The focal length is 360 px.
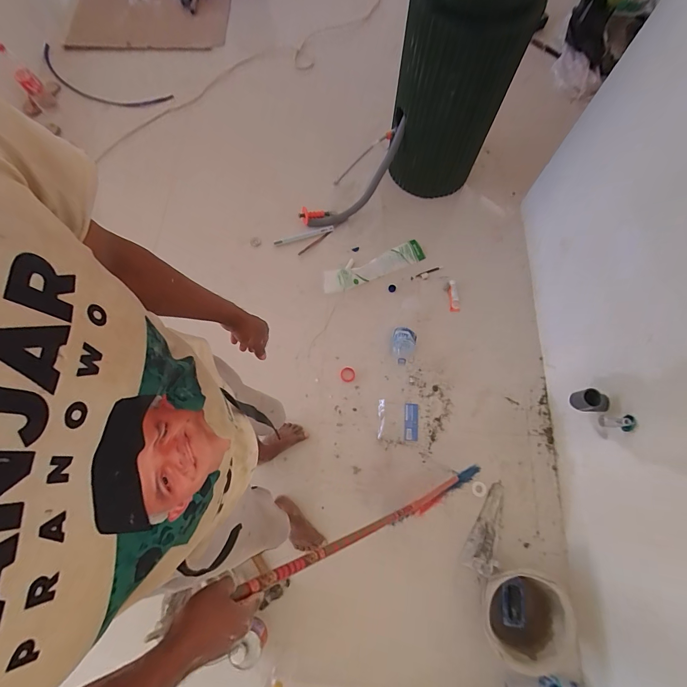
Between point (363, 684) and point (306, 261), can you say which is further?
point (306, 261)

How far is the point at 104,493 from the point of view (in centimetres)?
21.8

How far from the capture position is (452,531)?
1249mm

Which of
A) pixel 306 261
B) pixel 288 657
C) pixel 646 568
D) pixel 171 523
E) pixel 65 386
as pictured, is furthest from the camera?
pixel 306 261

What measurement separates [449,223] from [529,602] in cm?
147.8

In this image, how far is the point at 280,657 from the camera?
1139 millimetres

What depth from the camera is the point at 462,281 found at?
1.543 metres

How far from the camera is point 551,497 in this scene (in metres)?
1.277

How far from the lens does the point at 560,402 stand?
1.365 metres

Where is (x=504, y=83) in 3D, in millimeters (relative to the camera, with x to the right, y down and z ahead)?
(606, -975, 1337)

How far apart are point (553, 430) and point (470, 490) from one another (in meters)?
0.389

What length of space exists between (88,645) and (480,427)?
52.66 inches

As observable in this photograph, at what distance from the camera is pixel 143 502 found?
0.254 metres

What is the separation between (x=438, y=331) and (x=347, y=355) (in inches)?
15.16

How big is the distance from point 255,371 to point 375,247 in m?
0.748

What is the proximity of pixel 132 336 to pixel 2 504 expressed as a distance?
0.114 meters

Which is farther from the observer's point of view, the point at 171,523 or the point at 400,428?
the point at 400,428

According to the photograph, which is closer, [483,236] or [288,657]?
[288,657]

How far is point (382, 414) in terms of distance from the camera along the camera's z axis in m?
1.374

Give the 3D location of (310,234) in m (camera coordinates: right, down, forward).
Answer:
(-0.151, -0.491, 1.608)

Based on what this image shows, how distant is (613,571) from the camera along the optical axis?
3.553ft

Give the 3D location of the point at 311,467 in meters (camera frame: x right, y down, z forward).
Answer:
(-0.119, 0.460, 1.324)

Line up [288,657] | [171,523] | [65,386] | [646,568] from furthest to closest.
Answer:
[288,657], [646,568], [171,523], [65,386]
